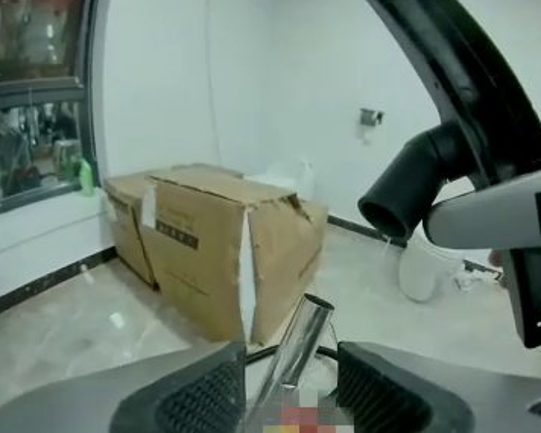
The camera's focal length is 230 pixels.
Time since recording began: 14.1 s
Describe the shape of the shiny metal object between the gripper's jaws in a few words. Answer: A hollow, straight cylinder
Kindly provide the distance between pixel (455, 290) and pixel (284, 251). Use m. Answer in a sentence. Answer: distance from pixel (455, 290) to pixel (284, 251) is roughly 1.416 m
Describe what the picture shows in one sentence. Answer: A gripper with black ridged jaws is around a shiny metal tube in a white-walled room, with large cardboard boxes on the floor, a window to the left and a black tubular fixture to the right.
is pixel (455, 290) closer than 3 m to the camera Answer: yep
How far away does the spot at (300, 345) sit from the point where this was shot in m? Answer in a sentence. Answer: The spot at (300, 345) has a depth from the camera of 0.169 m.
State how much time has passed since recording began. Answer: 14.1 seconds have passed since recording began.
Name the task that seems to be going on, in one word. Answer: Grasping
